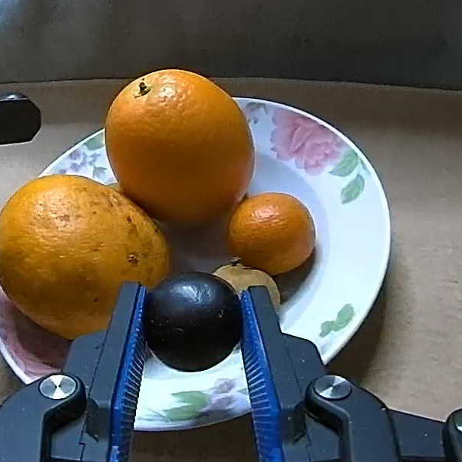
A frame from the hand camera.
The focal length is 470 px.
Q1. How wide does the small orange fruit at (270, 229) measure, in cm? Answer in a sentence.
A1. Measured across, the small orange fruit at (270, 229) comes to 3.5 cm.

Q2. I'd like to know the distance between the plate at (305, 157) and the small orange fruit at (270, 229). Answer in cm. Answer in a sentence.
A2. The direct distance between the plate at (305, 157) and the small orange fruit at (270, 229) works out to 5.6 cm.

